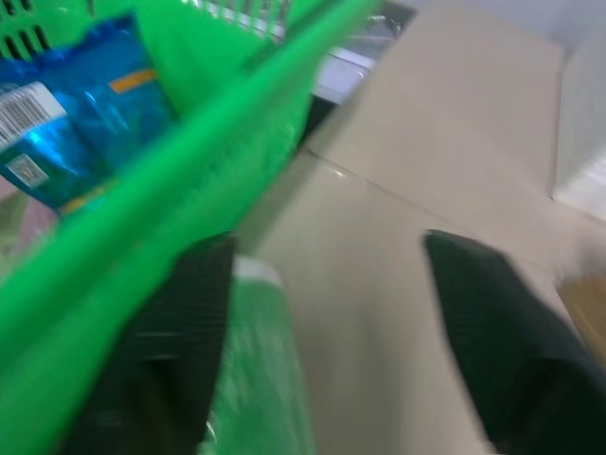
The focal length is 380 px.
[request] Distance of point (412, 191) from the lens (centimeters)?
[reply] 24.4
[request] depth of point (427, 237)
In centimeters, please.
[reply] 10.1
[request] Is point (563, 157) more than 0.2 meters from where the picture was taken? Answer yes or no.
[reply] Yes.
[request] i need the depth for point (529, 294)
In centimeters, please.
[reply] 7.1
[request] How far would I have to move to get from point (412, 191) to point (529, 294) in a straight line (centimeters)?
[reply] 18.0
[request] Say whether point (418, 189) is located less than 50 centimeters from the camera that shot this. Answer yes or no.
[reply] Yes.
